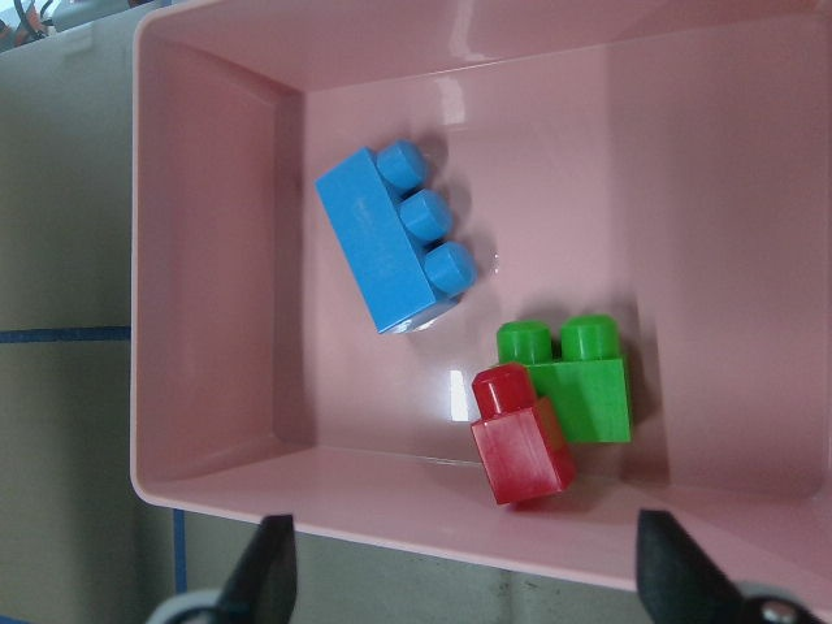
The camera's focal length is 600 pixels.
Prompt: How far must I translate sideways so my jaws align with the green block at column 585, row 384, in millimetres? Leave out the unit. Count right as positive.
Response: 64

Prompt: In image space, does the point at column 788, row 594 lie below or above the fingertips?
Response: below

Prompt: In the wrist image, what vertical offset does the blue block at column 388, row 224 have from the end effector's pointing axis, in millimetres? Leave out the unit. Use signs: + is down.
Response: -86

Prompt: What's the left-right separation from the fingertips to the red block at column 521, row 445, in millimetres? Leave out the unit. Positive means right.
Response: 32

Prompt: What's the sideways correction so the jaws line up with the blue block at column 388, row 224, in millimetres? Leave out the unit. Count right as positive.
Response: -28

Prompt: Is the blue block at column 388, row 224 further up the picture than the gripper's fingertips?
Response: yes

